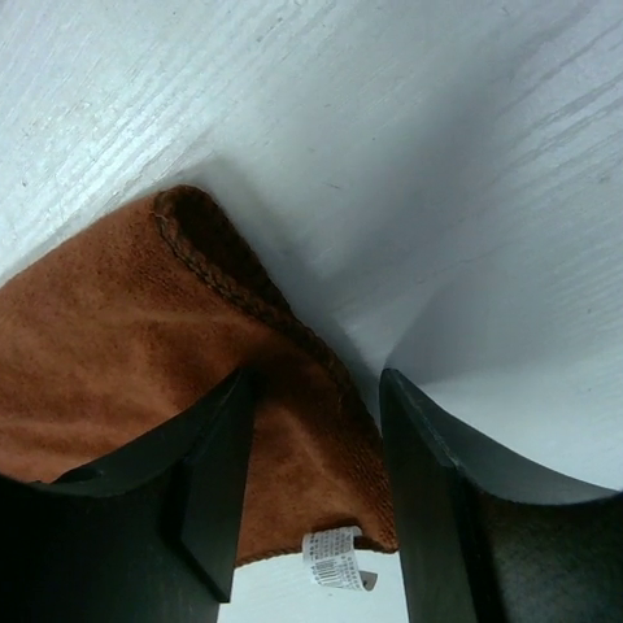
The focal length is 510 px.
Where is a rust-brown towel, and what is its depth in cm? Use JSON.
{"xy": [121, 327], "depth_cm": 14.7}
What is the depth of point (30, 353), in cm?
16.0
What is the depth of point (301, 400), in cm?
15.1
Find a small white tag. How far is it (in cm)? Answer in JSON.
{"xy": [329, 554], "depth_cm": 17.5}
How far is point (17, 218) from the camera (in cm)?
14.2
